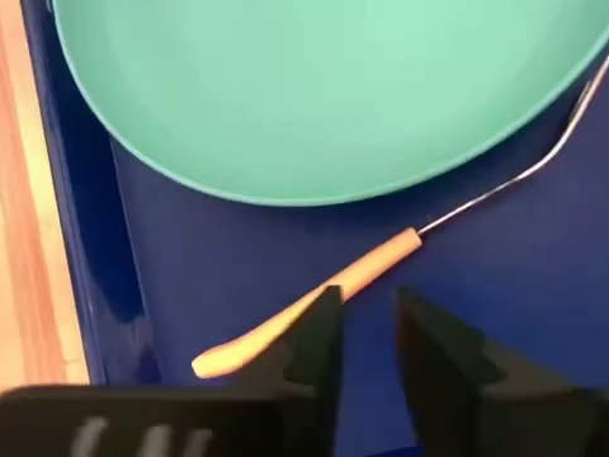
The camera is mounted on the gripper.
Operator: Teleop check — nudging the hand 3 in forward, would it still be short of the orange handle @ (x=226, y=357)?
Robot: nope
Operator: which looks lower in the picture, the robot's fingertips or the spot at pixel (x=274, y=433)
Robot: the spot at pixel (x=274, y=433)
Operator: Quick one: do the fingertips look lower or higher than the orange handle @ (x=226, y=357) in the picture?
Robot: higher
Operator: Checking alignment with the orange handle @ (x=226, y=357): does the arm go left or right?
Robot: left
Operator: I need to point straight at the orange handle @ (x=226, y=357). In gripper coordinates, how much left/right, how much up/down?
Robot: left by 2.1 in / down by 2.2 in
